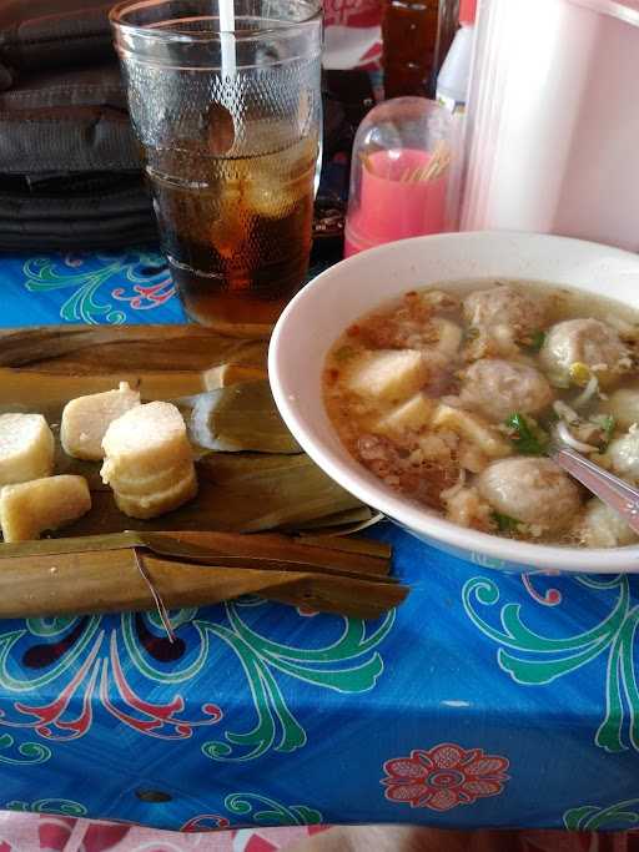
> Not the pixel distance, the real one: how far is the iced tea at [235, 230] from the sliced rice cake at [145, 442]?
5.3 inches
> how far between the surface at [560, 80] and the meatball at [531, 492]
6.8 inches
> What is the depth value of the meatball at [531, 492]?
14.9 inches
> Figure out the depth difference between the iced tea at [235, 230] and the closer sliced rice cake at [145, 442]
3.7 inches
